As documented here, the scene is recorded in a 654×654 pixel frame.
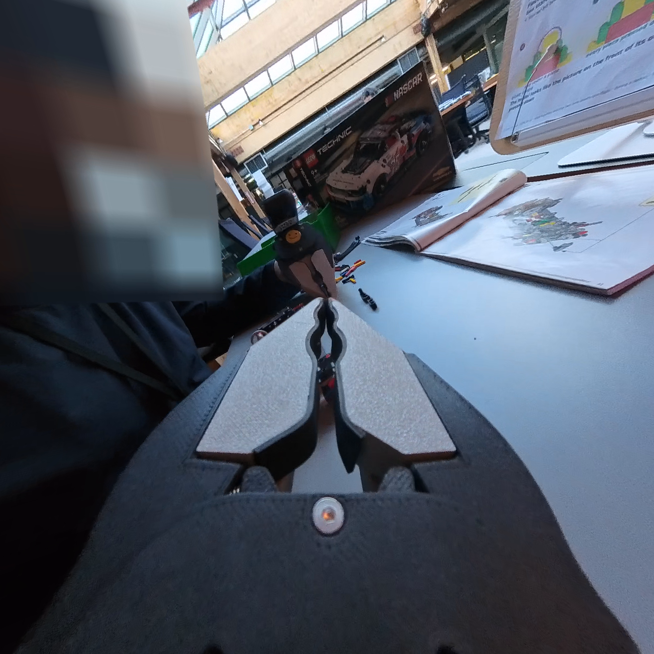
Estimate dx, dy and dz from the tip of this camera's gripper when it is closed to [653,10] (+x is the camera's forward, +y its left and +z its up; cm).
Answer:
(9.6, -29.6, 27.3)

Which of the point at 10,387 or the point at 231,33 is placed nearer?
the point at 10,387

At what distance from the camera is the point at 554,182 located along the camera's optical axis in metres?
0.366

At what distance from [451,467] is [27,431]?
1.050ft

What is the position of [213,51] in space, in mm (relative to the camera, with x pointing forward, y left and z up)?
(4335, 1800, 4357)

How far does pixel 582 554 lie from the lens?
104 millimetres

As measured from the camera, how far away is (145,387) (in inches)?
13.28

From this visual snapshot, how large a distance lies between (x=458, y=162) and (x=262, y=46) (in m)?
5.536

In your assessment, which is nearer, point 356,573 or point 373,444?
point 356,573

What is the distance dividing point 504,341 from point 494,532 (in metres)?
0.189

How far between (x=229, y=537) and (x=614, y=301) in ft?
0.837

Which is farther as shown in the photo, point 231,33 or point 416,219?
point 231,33

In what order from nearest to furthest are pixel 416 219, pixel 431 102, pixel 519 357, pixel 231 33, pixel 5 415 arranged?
1. pixel 519 357
2. pixel 5 415
3. pixel 416 219
4. pixel 431 102
5. pixel 231 33

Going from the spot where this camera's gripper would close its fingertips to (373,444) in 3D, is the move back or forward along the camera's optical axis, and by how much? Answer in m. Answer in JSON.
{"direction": "back", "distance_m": 0.085}

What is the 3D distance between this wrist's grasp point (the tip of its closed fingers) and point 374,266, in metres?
0.355

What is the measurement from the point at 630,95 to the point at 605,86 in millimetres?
40

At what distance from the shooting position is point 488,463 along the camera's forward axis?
0.062 metres

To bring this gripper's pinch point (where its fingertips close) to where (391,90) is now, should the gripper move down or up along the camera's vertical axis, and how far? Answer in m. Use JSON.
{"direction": "up", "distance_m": 0.573}

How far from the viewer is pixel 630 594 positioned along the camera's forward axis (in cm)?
9.1

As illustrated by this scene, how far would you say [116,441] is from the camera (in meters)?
0.284

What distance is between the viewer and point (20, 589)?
0.685ft

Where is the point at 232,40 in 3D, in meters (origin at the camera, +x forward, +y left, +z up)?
(4.329, 1.491, 4.517)

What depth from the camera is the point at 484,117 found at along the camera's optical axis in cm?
410.5

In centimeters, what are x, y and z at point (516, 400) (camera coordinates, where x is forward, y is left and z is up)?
(16.4, -11.3, -4.4)

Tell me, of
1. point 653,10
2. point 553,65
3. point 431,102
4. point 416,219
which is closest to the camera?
point 653,10

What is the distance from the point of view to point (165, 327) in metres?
0.408

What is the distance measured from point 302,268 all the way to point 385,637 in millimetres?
428
